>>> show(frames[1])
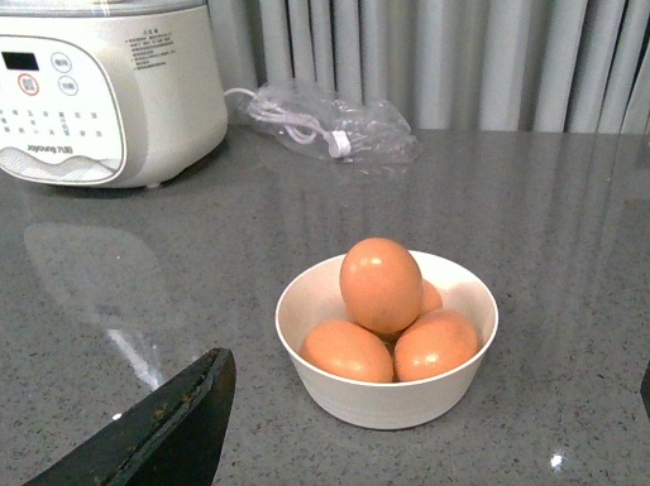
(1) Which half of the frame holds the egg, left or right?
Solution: right
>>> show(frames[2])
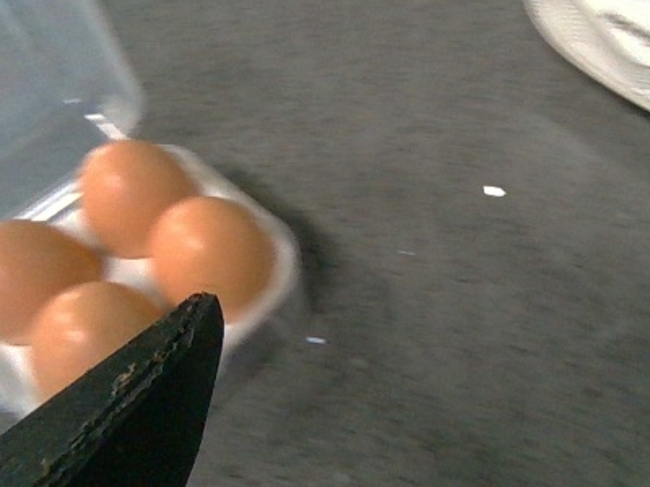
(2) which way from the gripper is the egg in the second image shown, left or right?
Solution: left
